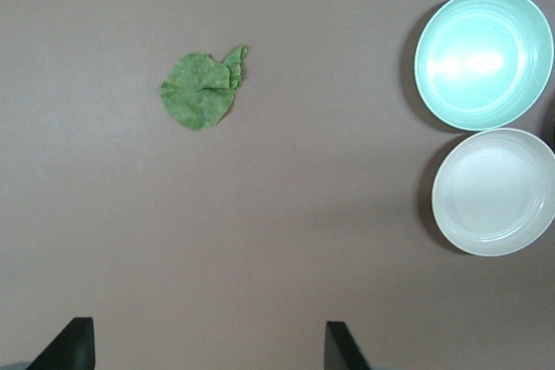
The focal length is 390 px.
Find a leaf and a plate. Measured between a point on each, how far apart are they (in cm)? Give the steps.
Leaf: at (199, 88), depth ≈ 58.9 cm
Plate: at (493, 190), depth ≈ 60.7 cm
Gap across the image ≈ 48.2 cm
Depth gap = 60.7 − 58.9 = 1.8 cm
Total distance = √(gap across the image² + depth gap²) = √(48.2² + 1.8²) = 48.2 cm
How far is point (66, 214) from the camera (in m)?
0.630
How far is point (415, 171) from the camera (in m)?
0.612
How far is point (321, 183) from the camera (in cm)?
61.7
